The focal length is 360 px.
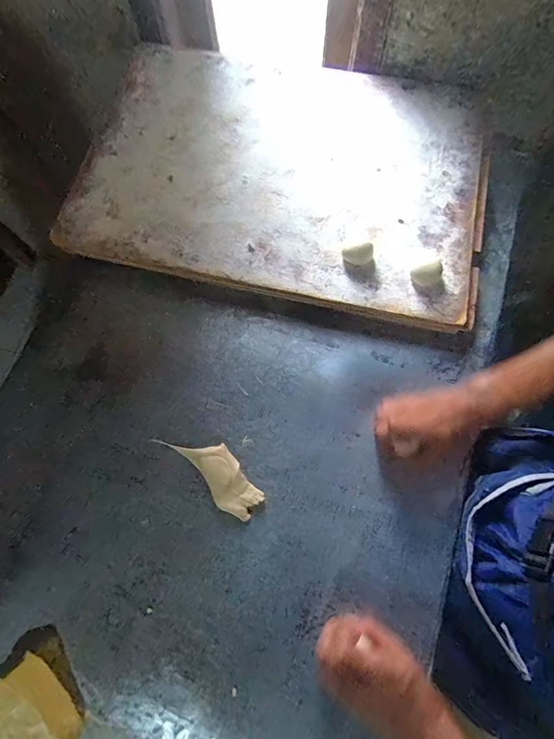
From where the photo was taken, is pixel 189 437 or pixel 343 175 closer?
pixel 189 437

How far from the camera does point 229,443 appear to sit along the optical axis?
18.82 inches

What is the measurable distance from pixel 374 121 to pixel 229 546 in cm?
68.0

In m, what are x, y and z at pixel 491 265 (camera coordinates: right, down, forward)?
(0.320, -0.156, 0.543)

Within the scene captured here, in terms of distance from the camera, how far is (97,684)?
0.40m

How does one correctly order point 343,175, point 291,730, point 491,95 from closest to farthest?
point 291,730
point 343,175
point 491,95

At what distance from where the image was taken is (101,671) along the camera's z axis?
1.328 ft

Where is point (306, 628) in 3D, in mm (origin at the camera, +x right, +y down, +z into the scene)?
(34, 300, 421)

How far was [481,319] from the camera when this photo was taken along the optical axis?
52.2 cm

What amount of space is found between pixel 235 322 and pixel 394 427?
260 mm

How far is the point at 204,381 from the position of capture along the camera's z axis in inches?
19.85

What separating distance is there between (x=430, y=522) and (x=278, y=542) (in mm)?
188

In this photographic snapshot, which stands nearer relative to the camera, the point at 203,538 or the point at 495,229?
the point at 203,538

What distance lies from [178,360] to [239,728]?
430 mm

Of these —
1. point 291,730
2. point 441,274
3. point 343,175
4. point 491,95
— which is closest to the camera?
point 291,730

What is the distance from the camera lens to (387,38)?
2.007 feet

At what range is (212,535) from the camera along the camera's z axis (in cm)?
44.5

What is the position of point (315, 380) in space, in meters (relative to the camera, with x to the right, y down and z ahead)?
(0.052, 0.015, 0.497)

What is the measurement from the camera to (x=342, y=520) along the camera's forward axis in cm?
45.4

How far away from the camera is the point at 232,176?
0.57 meters

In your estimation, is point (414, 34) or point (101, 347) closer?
point (101, 347)

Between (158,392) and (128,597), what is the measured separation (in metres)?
0.25
